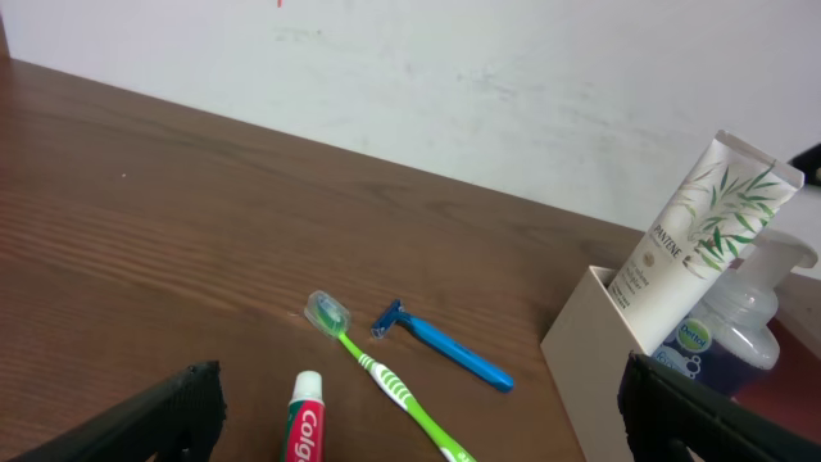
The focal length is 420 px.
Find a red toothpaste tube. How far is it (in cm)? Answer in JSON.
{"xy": [305, 406], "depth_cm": 23.9}
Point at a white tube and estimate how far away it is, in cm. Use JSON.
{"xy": [734, 191], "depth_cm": 23.7}
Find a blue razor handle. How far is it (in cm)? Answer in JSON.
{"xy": [468, 359], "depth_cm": 31.8}
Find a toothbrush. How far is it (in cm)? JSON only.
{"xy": [326, 313], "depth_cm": 31.5}
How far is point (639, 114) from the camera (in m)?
0.562
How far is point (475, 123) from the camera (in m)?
0.581
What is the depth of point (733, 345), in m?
0.255
